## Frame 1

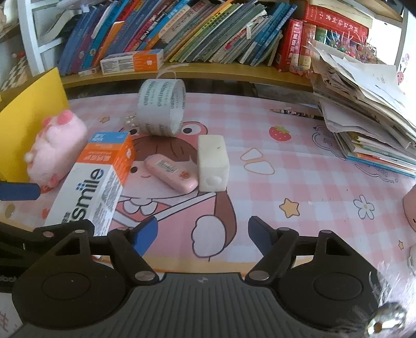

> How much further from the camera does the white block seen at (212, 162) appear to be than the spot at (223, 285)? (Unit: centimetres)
About 14.1 centimeters
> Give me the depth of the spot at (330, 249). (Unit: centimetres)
About 7.3 centimeters
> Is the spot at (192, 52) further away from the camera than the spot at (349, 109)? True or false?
True
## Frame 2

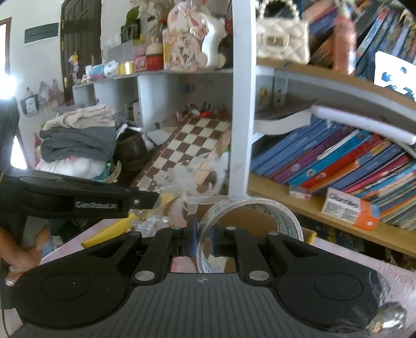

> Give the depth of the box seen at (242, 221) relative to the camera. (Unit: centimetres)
About 30.0 centimeters
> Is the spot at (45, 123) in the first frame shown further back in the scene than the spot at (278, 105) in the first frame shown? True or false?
False
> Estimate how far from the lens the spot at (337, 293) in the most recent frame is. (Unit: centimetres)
About 3.9 centimeters
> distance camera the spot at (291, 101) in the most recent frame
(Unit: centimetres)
About 53.9 centimeters
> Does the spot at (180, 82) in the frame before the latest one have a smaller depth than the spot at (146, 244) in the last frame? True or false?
False
